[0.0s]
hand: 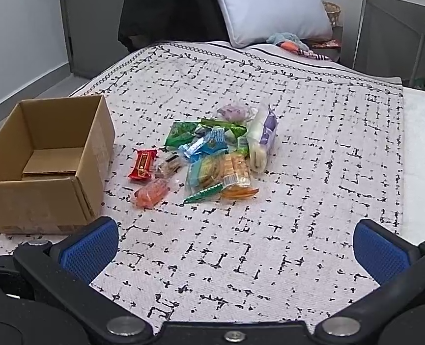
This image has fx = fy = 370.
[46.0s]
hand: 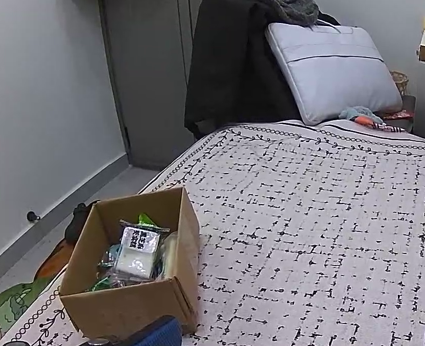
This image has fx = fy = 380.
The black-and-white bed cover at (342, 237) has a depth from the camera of 526mm.
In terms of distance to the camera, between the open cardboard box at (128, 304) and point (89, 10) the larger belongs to point (89, 10).
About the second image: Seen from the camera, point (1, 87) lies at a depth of 1314mm.
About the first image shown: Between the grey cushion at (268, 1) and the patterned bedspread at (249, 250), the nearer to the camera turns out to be the patterned bedspread.
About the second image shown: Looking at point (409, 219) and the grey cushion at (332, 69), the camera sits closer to point (409, 219).
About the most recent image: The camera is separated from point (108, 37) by 1726mm.
